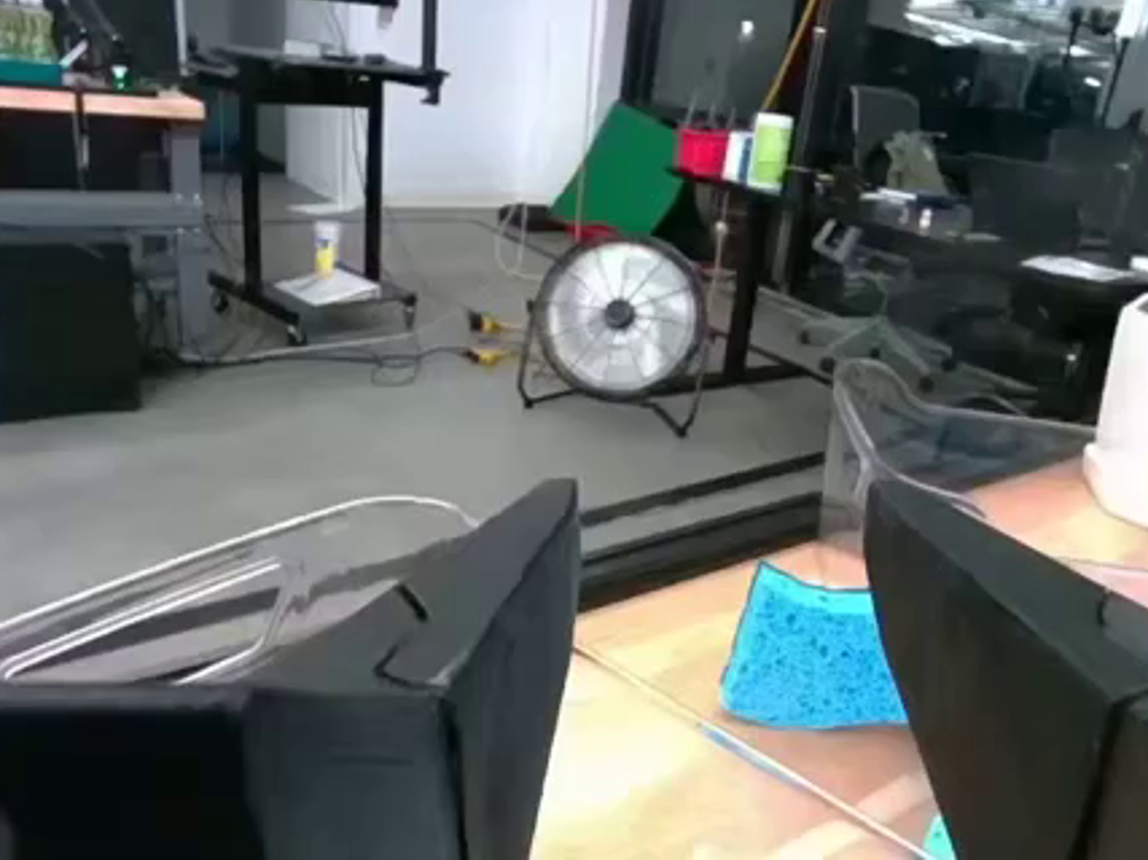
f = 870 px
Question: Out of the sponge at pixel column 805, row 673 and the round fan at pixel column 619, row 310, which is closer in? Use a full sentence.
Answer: From the camera's viewpoint, the closer of the sponge at pixel column 805, row 673 and the round fan at pixel column 619, row 310 is the sponge.

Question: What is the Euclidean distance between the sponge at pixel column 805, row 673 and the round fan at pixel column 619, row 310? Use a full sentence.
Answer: The real-world distance between the sponge at pixel column 805, row 673 and the round fan at pixel column 619, row 310 is approximately 2.09 m.

